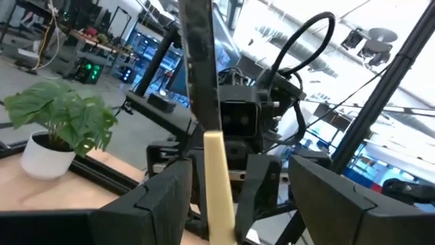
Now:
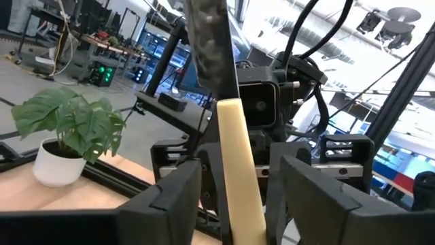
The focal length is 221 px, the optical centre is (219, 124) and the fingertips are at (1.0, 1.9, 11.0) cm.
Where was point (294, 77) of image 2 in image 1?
[277, 93]
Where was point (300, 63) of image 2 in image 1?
[283, 82]
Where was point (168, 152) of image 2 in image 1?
[161, 151]
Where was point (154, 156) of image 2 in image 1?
[149, 154]
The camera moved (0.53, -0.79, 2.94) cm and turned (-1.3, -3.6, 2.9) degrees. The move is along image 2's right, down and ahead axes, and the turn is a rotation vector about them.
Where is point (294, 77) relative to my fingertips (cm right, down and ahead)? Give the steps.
Match in image 1: (277, 93)
Lens distortion: small
With the camera's turn undone = (277, 93) rotated by (1.3, 3.6, -2.9) degrees = (291, 84)
Disparity in y = 84 - 77 = 7 px, too small to triangulate
Depth: about 23.8 cm
Right of the camera = (x - centre x) * depth / focal length = (294 - 219) * 23.8 / 221 = 8.1 cm
Down from the camera = (y - centre y) * depth / focal length = (77 - 124) * 23.8 / 221 = -5.1 cm
From the fingertips = (right, down, depth) - fingertips = (8.1, -5.1, 23.8) - (1.0, 1.9, 11.0) = (7.1, -7.0, 12.8) cm
If I closed now, would that point be between the fingertips? no
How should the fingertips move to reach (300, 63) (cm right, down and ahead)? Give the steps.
Match in image 1: (283, 82)
Lens distortion: small
With the camera's turn undone = (283, 82) rotated by (1.3, 3.6, -2.9) degrees = (296, 72)
Disparity in y = 72 - 63 = 9 px, too small to triangulate
Depth: about 23.1 cm
Right of the camera = (x - centre x) * depth / focal length = (300 - 219) * 23.1 / 221 = 8.5 cm
Down from the camera = (y - centre y) * depth / focal length = (63 - 124) * 23.1 / 221 = -6.4 cm
From the fingertips = (right, down, depth) - fingertips = (8.5, -6.4, 23.1) - (1.0, 1.9, 11.0) = (7.5, -8.3, 12.1) cm
If I closed now, would that point be between the fingertips? no
